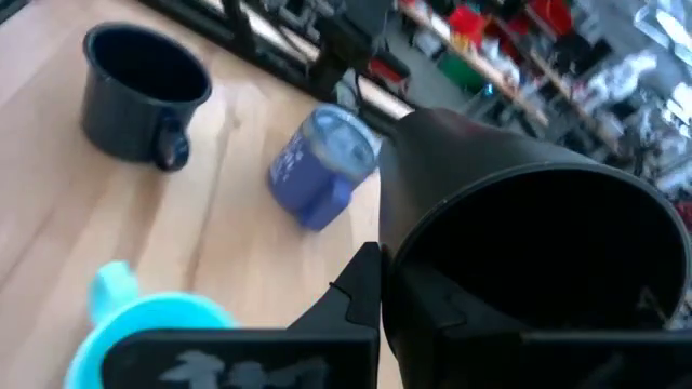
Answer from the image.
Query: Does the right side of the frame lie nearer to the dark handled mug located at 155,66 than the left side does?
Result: No
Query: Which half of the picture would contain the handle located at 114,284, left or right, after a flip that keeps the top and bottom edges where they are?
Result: Right
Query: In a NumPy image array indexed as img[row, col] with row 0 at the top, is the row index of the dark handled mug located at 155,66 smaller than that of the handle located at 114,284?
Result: Yes
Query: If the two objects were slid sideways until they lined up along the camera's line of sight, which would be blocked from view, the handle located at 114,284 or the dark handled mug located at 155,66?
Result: The dark handled mug
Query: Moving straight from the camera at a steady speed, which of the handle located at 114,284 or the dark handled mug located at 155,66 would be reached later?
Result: The dark handled mug
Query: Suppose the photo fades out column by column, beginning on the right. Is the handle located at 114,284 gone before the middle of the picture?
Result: No
